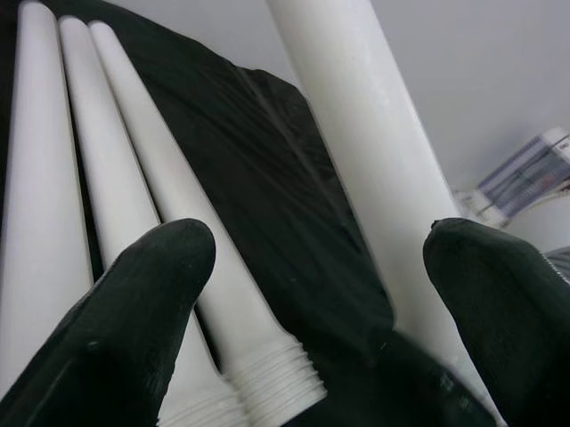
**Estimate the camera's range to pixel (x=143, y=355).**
2.4 in

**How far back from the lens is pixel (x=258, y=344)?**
6.7 in

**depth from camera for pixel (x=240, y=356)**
6.4 in

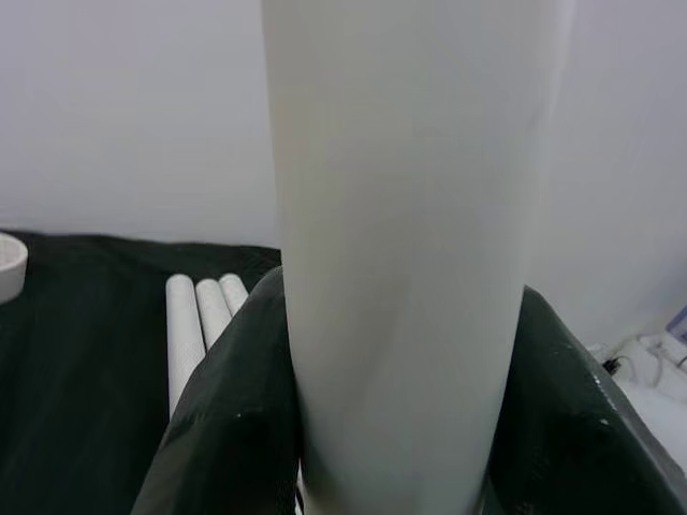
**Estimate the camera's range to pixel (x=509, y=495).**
2.4 in

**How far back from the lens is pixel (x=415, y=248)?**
2.1 in

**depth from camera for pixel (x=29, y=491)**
9.6 in

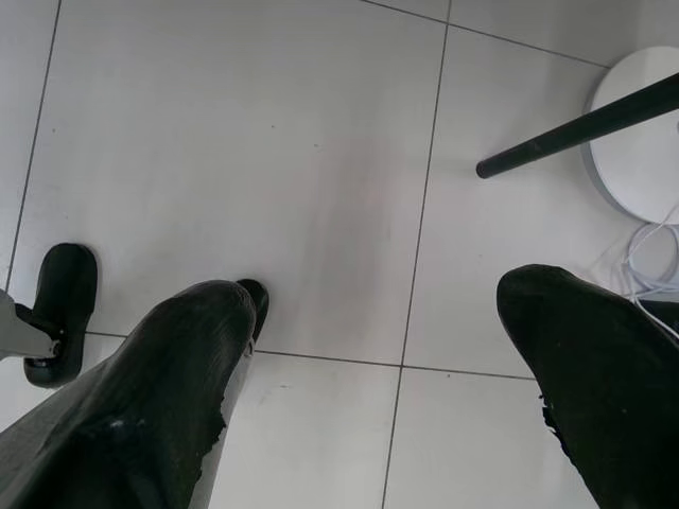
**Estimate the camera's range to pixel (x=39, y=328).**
20.5 in

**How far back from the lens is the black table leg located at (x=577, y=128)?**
17.7 in

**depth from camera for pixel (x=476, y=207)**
27.5 in

